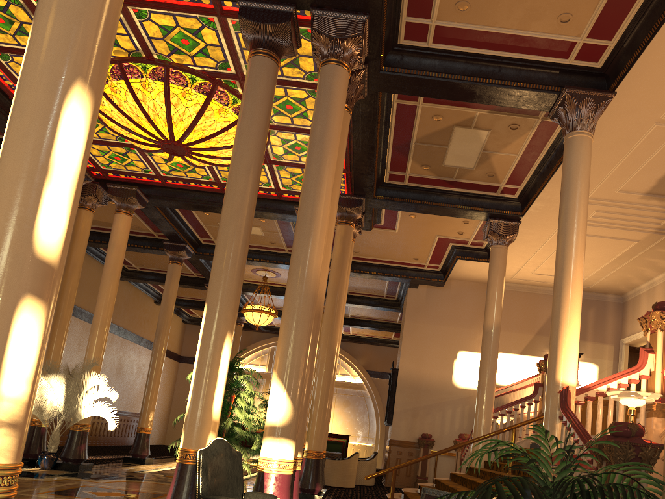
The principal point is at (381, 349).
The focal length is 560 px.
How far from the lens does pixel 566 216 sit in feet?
23.3

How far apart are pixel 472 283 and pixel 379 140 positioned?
857 centimetres

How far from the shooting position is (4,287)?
7.94ft

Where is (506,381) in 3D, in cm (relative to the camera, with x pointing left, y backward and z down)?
(-381, -1651, 92)

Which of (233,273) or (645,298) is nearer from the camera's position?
(233,273)

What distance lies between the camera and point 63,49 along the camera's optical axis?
2611mm

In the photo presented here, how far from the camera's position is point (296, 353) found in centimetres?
586

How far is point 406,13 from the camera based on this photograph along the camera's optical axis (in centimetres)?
669

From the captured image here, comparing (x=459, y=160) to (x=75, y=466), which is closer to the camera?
(x=459, y=160)

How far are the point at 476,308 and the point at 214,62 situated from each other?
35.9 ft

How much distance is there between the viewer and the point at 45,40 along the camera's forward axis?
260cm

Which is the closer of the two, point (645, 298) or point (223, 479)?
point (223, 479)

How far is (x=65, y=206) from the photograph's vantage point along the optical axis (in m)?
2.61

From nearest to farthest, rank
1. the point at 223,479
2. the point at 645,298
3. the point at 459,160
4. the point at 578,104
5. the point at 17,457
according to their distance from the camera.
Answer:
the point at 17,457
the point at 223,479
the point at 578,104
the point at 459,160
the point at 645,298

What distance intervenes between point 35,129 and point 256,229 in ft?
40.1

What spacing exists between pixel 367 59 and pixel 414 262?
28.6 feet

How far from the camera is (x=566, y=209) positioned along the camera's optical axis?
23.4ft

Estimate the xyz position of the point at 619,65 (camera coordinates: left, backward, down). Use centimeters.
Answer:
(-294, -697, -351)

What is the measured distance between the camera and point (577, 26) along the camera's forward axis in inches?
260

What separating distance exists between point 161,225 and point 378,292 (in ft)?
24.7

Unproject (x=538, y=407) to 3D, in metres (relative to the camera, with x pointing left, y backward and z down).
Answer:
(-3.33, -11.63, 1.18)

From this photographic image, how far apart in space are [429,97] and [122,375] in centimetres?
1777

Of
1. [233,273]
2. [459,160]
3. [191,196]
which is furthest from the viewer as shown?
[191,196]
